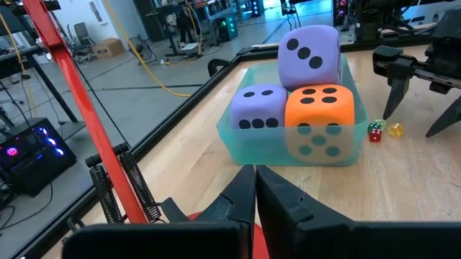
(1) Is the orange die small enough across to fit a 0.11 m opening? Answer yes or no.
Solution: yes
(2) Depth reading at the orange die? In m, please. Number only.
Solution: 0.269
